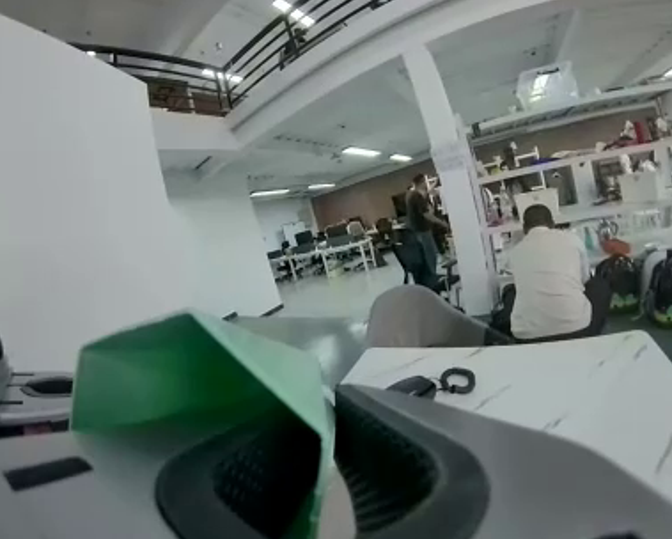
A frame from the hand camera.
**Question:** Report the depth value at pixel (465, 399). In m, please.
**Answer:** 0.459 m.

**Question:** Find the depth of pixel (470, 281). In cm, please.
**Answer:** 213.9 cm.

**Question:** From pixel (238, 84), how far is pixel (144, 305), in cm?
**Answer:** 336.4 cm.

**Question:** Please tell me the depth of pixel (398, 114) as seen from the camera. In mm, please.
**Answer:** 3708 mm.

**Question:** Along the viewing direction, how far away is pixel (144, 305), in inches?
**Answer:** 37.6 in.

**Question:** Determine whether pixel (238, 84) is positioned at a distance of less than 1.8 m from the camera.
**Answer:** No.

